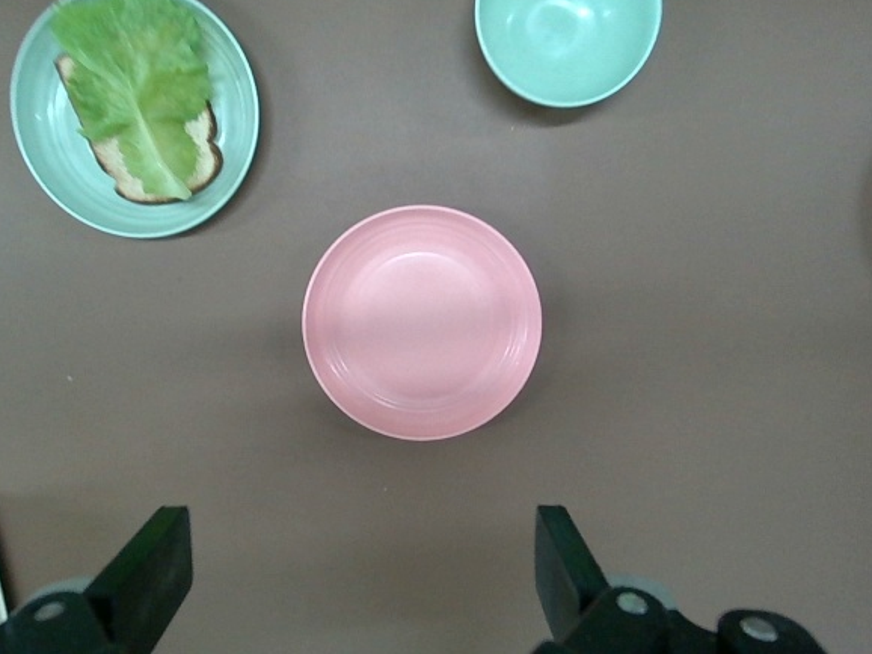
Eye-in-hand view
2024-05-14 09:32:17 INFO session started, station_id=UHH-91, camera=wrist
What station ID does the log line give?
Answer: UHH-91
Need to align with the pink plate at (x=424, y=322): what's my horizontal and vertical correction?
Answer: 0.030 metres right, 0.011 metres up
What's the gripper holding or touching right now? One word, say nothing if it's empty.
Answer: Nothing
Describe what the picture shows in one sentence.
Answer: An open black gripper is over a grey-brown surface with an empty pink plate in the middle, a teal plate with lettuce on a slice of bread at the top left, and an empty teal bowl at the top.
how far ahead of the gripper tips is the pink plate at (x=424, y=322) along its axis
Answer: 0.345 metres
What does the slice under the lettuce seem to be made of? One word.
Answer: Bread
